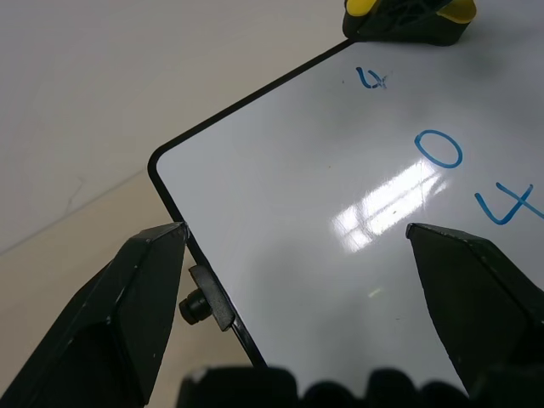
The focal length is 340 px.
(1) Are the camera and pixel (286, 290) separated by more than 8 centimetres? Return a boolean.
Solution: True
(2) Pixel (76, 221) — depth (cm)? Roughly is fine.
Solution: 24
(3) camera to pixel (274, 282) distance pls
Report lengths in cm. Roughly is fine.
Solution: 16
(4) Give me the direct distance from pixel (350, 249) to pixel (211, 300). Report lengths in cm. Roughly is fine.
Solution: 7
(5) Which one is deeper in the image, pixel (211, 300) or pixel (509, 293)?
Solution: pixel (211, 300)
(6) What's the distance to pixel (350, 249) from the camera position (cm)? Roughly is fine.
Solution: 16
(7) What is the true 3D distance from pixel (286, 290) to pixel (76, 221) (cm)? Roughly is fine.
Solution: 17
